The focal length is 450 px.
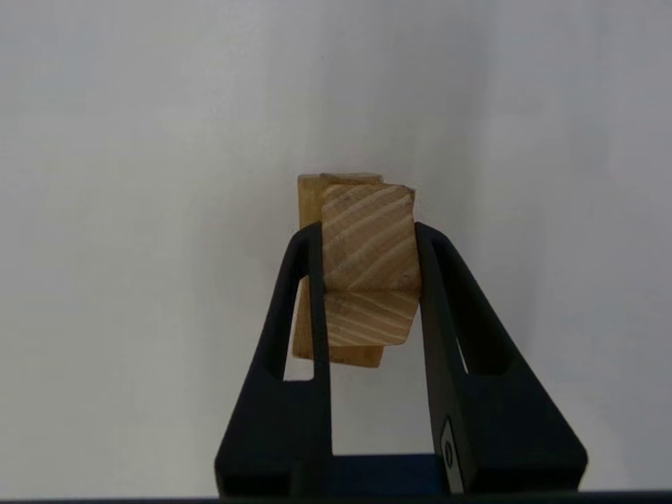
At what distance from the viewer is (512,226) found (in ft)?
0.598

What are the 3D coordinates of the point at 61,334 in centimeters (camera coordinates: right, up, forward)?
(-11.4, -3.4, 18.6)

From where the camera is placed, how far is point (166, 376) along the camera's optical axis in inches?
7.53

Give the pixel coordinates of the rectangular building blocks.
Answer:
[304,209]

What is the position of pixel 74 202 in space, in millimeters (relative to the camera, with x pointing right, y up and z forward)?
(-101, 19, 175)

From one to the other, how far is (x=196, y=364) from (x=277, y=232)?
0.067 m

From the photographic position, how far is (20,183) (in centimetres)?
17.3

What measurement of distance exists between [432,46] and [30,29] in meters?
0.145

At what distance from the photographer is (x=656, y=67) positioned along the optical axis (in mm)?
171

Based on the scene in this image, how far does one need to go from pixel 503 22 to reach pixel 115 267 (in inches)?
6.93

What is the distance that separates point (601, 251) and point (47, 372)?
0.238 m

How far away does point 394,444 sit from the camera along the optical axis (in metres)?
0.200

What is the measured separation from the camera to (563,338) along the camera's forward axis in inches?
7.60

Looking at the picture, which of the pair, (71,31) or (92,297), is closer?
(71,31)

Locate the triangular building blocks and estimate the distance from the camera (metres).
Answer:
(367,263), 0.120 metres

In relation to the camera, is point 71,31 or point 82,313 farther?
point 82,313

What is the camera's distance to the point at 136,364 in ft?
0.622

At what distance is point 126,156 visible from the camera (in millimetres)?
172
